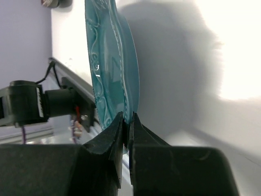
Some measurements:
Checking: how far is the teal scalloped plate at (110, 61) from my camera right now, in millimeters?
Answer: 186 millimeters
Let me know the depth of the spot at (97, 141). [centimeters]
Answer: 8.4 centimeters
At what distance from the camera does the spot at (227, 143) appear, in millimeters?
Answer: 128 millimeters
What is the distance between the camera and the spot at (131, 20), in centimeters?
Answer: 20.3 centimeters
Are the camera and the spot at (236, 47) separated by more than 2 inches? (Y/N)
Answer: Y
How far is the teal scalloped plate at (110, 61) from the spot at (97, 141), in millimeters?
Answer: 121 millimeters
